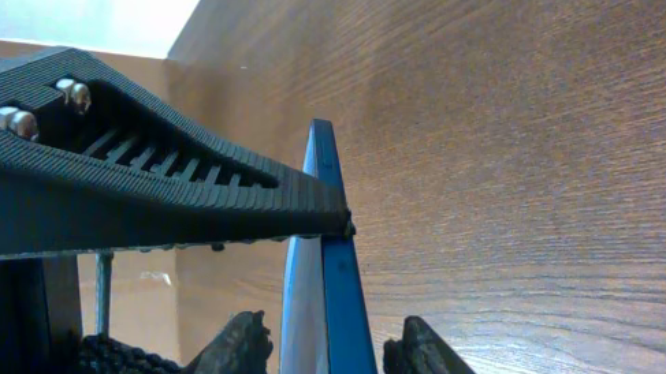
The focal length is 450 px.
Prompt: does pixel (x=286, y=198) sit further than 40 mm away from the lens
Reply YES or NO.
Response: YES.

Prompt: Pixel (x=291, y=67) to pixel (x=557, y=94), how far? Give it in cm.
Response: I get 26.9 cm.

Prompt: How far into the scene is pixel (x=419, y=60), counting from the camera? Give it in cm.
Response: I'd say 27.3 cm.

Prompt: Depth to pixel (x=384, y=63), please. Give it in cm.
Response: Depth: 30.1 cm.

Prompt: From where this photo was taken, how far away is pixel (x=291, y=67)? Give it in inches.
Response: Its depth is about 16.4 in.

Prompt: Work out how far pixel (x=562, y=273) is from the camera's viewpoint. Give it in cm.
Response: That's 19.9 cm.

